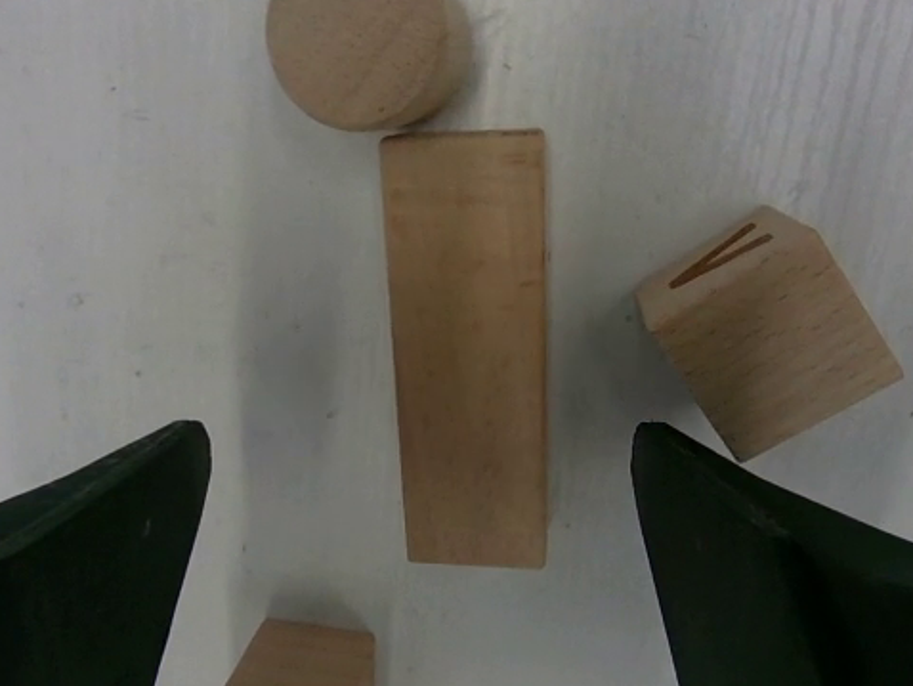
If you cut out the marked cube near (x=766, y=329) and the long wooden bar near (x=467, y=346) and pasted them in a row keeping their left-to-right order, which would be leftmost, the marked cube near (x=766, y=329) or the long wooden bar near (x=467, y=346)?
the long wooden bar
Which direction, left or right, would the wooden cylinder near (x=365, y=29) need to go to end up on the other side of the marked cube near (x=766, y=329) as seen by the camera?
right
